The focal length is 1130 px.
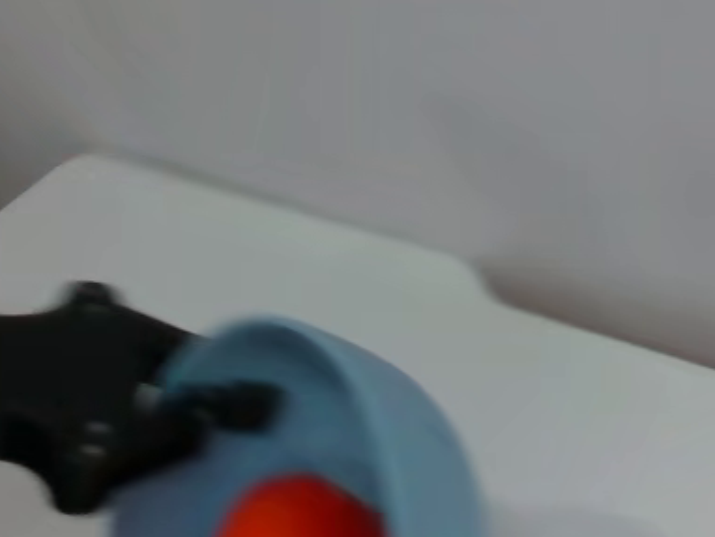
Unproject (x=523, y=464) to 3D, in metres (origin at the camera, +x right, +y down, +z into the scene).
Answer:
(0.079, 0.094, 0.539)

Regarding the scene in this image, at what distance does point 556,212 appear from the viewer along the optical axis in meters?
0.586

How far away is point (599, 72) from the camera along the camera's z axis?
498 millimetres

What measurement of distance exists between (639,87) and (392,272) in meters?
0.221

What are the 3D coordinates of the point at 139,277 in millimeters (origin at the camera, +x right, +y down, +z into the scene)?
(-137, 6, 730)

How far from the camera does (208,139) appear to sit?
2.425 ft

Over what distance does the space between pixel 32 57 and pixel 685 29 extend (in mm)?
493

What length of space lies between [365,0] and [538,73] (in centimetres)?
9.5

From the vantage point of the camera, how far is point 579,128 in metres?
0.531

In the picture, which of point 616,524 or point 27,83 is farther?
point 27,83

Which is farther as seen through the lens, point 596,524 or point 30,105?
point 30,105

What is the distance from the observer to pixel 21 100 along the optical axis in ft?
2.778

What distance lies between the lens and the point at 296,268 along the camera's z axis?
69.4 centimetres

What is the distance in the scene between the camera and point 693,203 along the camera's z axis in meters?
0.524

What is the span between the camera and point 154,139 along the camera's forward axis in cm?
78.2

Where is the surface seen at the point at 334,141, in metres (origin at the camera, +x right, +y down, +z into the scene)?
(-0.014, -0.074, 0.658)

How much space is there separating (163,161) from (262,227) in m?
0.108

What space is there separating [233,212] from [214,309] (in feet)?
0.310

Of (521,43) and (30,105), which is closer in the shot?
(521,43)

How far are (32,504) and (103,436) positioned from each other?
24.7cm

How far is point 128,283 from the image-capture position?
728 mm
